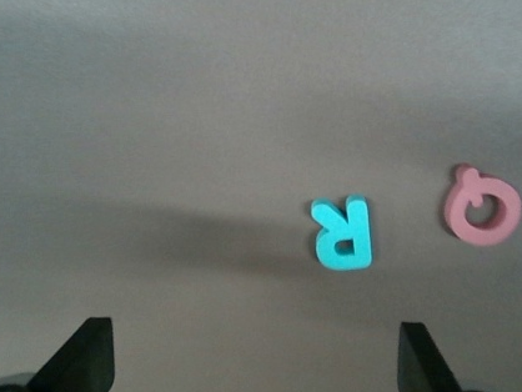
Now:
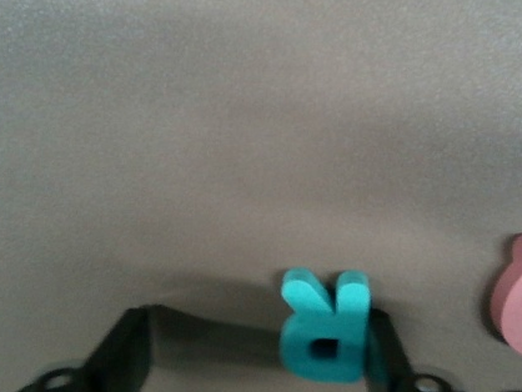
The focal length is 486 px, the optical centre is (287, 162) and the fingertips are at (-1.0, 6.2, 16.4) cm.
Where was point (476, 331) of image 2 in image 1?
[436, 229]
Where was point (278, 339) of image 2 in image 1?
[314, 245]
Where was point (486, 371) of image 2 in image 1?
[444, 256]
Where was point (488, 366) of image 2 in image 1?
[445, 252]
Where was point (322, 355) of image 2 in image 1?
[345, 251]
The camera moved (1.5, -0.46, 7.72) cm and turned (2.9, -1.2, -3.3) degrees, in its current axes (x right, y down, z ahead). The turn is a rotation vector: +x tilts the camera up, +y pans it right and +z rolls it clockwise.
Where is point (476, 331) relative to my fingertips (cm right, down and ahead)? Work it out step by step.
In image 1: (436, 229)
Lens distortion: small
Without the rotation = (436, 229) rotated by (-2.9, 1.2, 3.3) degrees = (444, 264)
Shift in y = 264 - 331 = -67 px
Pixels from centre = 264 - 162 = 102 px
Depth = (focal length * move down - pixels from centre * move ahead) / shift = (486 * (-0.46) - 102 * 7.72) / (-67) = (-223.56 - 787.44) / (-67) = -1011 / (-67) = 15.1 cm
Right of the camera = (x - centre x) * depth / focal length = (476 - 287) * 15.1 / 486 = 5.9 cm
Down from the camera = (y - centre y) * depth / focal length = (331 - 162) * 15.1 / 486 = 5.3 cm
From the fingertips = (right, down, depth) - fingertips = (5.9, 5.3, 15.1) - (-1.0, 6.2, 16.4) = (6.9, -0.9, -1.3) cm
Between the fingers? no
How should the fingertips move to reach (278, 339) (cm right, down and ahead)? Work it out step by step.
In image 1: (314, 245)
Lens distortion: small
Without the rotation = (314, 245) rotated by (-2.9, 1.2, 3.3) degrees = (319, 272)
Shift in y = 272 - 339 = -67 px
Pixels from centre = 272 - 162 = 110 px
Depth = (focal length * move down - pixels from centre * move ahead) / shift = (486 * (-0.46) - 110 * 7.72) / (-67) = (-223.56 - 849.2) / (-67) = -1072.76 / (-67) = 16.0 cm
Right of the camera = (x - centre x) * depth / focal length = (278 - 287) * 16.0 / 486 = -0.3 cm
Down from the camera = (y - centre y) * depth / focal length = (339 - 162) * 16.0 / 486 = 5.8 cm
From the fingertips = (right, down, depth) - fingertips = (-0.3, 5.8, 16.0) - (-1.0, 6.2, 16.4) = (0.7, -0.4, -0.4) cm
Between the fingers? yes
